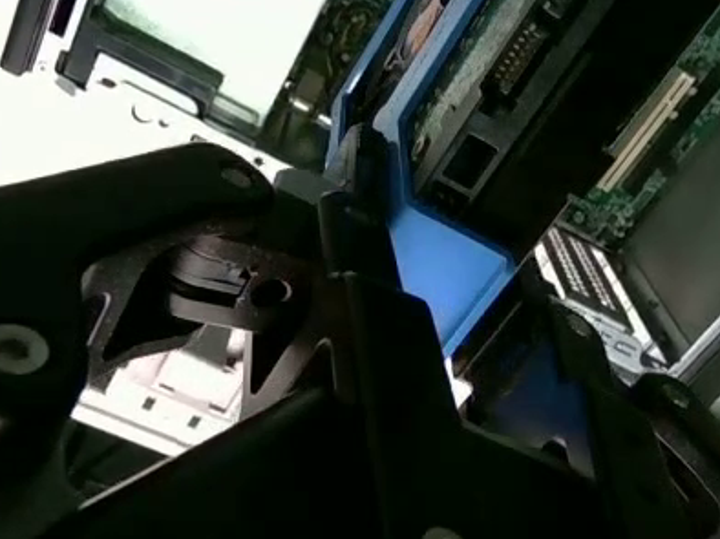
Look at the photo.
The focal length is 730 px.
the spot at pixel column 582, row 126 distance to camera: 0.12 m
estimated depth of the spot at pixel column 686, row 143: 0.45 m
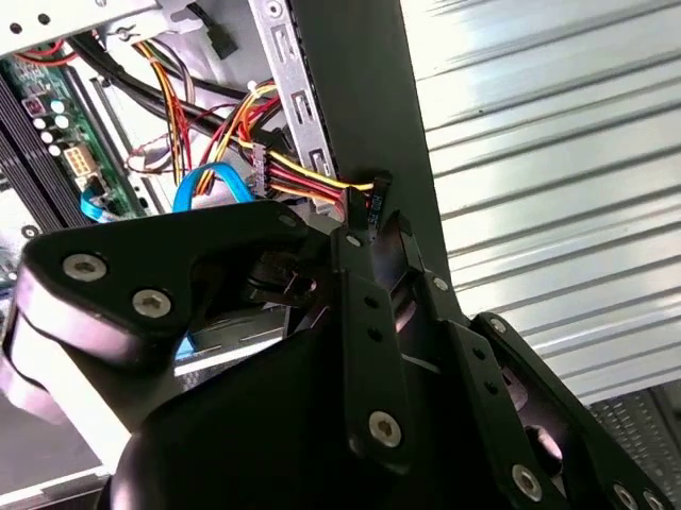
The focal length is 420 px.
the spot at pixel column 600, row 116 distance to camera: 0.34 m
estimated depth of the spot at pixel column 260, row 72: 0.30 m
